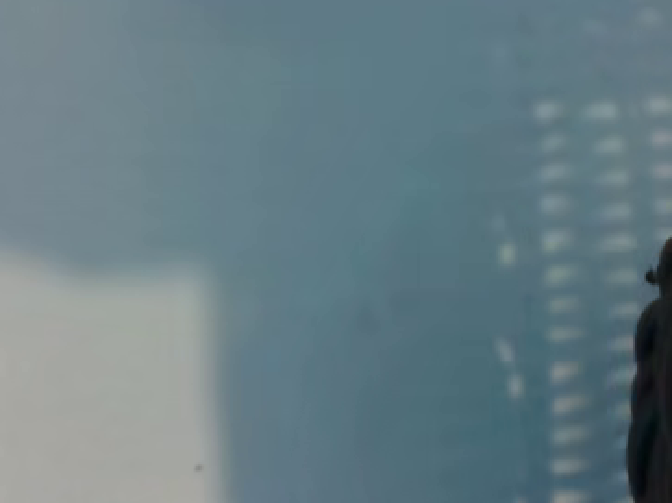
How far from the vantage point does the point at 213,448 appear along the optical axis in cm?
15.7

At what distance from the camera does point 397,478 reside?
16.5 cm

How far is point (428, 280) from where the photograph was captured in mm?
164

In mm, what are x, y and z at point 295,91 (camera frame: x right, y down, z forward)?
(-6, -26, 152)

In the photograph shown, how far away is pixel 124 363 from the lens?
15.3 centimetres

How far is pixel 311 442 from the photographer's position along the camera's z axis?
0.16 m

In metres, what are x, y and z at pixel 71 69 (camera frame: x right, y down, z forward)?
(-0.039, -0.027, 0.145)

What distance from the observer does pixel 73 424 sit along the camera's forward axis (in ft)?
0.50

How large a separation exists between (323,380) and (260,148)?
0.129 ft

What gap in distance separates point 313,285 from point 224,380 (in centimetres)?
2.0

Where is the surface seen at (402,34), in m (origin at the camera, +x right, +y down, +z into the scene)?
(0.011, -0.036, 0.156)

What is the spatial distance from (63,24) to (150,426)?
2.47 inches

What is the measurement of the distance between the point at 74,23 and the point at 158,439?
0.07 metres

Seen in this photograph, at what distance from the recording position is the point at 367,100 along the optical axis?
15.6 cm

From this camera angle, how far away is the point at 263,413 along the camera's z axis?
15.8 cm

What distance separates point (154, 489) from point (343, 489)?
3.0 centimetres

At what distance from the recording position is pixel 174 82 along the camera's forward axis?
0.486 feet
